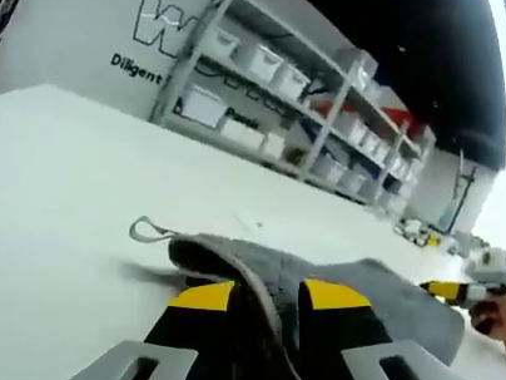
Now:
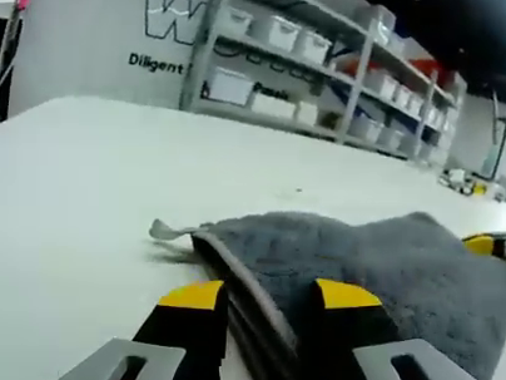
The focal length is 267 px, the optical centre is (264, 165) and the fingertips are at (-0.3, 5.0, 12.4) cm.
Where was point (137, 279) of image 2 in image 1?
[112, 290]
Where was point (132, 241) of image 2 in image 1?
[106, 252]
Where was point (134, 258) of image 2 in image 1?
[109, 267]
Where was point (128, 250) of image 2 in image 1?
[103, 260]
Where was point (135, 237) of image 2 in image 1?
[110, 249]
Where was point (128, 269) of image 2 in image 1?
[104, 279]
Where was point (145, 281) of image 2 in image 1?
[120, 294]
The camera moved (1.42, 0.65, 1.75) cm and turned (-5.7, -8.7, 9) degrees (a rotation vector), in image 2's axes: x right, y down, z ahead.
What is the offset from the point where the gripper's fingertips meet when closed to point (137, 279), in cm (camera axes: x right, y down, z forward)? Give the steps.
Same point in image 1: (112, 290)
Lens distortion: too large to triangulate
Estimated depth ≈ 14.3 cm
Right of the camera ≈ -8.0 cm
Down from the camera ≈ 7.1 cm
From the fingertips = (right, down, depth) - fingertips = (-8.0, 7.1, 14.3) - (-0.3, 5.0, 12.4) = (-7.7, 2.1, 1.9) cm
Is that point where the fingertips would close? no
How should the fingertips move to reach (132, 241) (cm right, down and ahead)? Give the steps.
Same point in image 1: (106, 252)
Lens distortion: too large to triangulate
Estimated depth ≈ 17.6 cm
Right of the camera ≈ -9.9 cm
Down from the camera ≈ 5.7 cm
From the fingertips = (right, down, depth) - fingertips = (-9.9, 5.7, 17.6) - (-0.3, 5.0, 12.4) = (-9.6, 0.7, 5.2) cm
Is that point where the fingertips would close? no
